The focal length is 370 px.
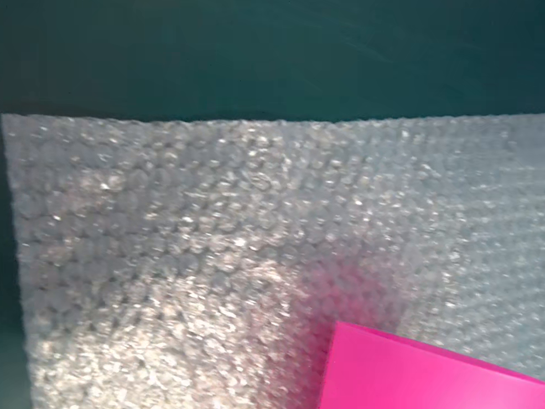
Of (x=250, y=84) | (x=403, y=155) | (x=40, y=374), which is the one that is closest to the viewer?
(x=40, y=374)

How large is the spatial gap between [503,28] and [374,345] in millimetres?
202

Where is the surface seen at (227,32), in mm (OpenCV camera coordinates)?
(-23, -74, 180)

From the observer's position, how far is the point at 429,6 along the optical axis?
23.7 cm

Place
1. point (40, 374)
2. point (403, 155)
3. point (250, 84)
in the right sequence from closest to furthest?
point (40, 374), point (250, 84), point (403, 155)

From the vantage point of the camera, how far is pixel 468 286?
24.1cm

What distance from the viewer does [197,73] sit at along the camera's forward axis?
0.564 feet

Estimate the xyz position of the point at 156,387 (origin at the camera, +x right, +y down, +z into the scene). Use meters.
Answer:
(-0.052, 0.077, 0.155)

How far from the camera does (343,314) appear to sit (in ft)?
0.66

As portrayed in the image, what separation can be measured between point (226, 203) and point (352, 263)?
0.07 meters

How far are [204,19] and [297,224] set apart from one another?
0.10 meters

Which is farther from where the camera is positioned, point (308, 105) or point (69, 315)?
point (308, 105)

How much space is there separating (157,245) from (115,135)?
4.8cm

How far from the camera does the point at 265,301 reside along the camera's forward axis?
0.592 feet

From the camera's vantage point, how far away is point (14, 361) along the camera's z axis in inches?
5.14

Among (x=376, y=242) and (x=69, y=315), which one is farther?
(x=376, y=242)

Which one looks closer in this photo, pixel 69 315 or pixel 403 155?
pixel 69 315

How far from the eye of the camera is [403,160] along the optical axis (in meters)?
0.22

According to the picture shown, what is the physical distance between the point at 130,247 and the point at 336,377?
0.10 meters

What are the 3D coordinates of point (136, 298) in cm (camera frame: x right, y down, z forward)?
(-6.0, 3.9, 15.3)

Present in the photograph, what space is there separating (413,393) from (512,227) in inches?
6.00

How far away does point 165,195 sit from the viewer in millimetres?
160

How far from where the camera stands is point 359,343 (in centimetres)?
16.3
